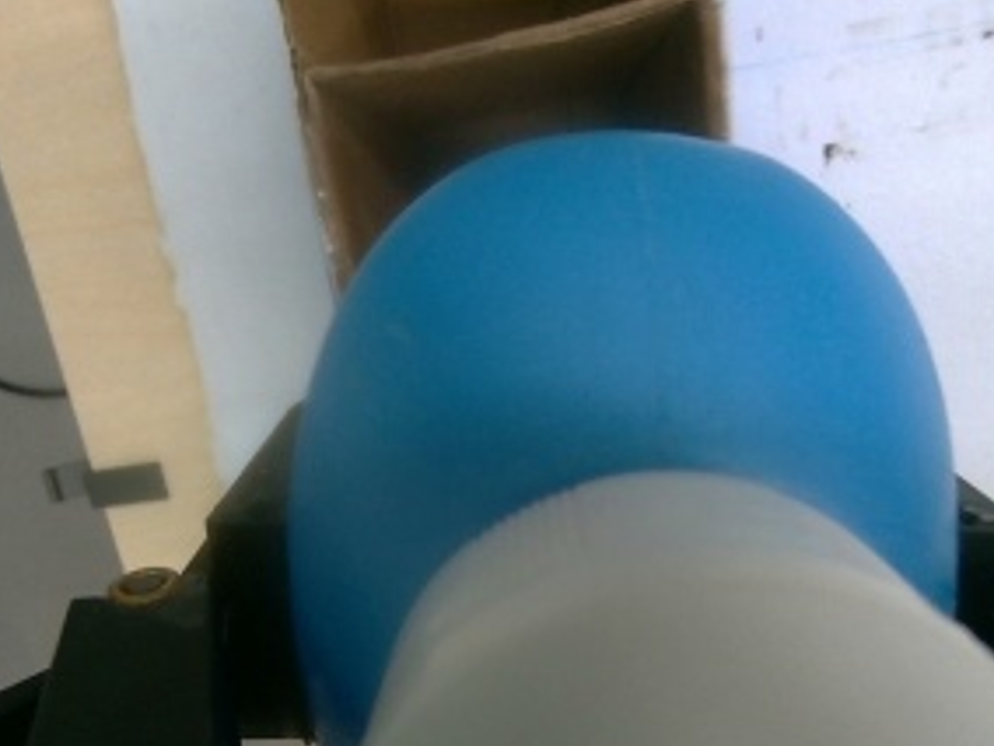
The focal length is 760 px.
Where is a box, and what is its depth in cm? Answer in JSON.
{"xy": [439, 75], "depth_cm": 19.5}
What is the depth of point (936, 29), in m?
0.313
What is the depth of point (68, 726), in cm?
6.6
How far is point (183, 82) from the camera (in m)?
0.348
